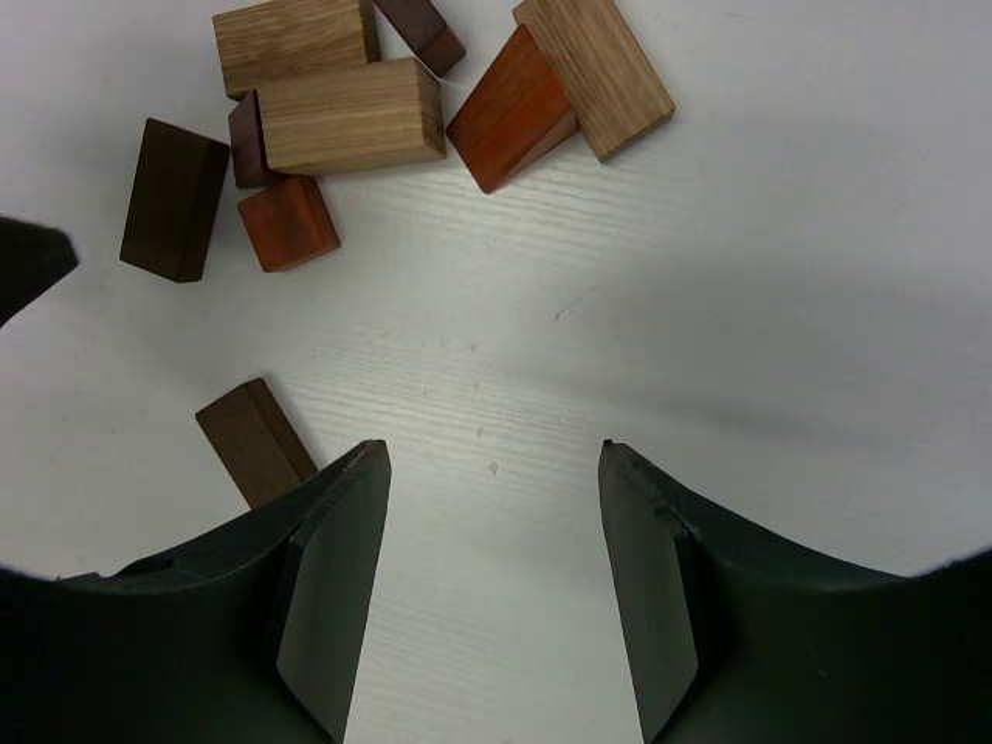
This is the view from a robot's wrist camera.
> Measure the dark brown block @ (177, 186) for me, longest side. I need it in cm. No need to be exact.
6 cm.
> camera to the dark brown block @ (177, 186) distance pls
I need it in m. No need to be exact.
0.24 m.
